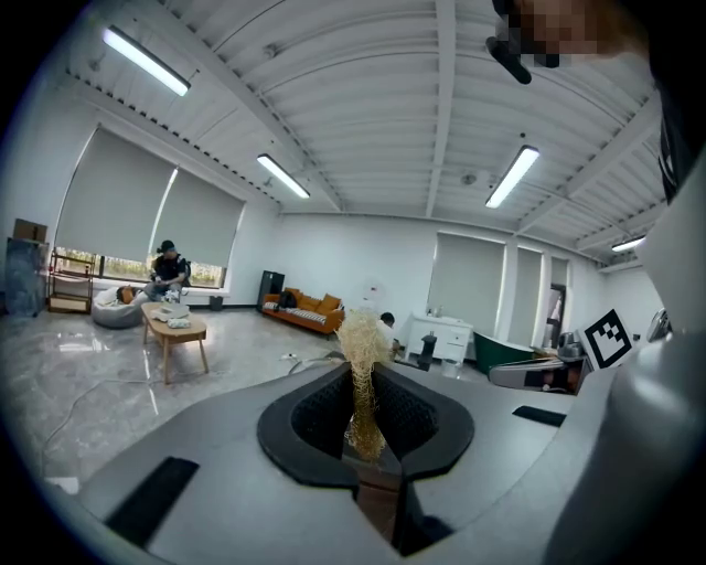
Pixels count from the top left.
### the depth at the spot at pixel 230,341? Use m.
It's roughly 1.86m from the lens.

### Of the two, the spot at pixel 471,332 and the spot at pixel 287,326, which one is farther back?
The spot at pixel 287,326 sits farther back.

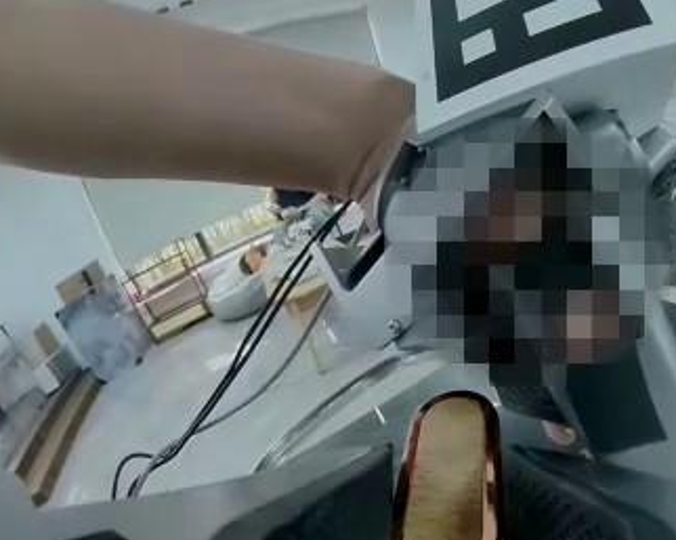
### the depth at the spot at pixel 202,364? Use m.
It's roughly 2.32m from the lens.

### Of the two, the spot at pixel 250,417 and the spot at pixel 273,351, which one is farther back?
The spot at pixel 273,351 sits farther back.

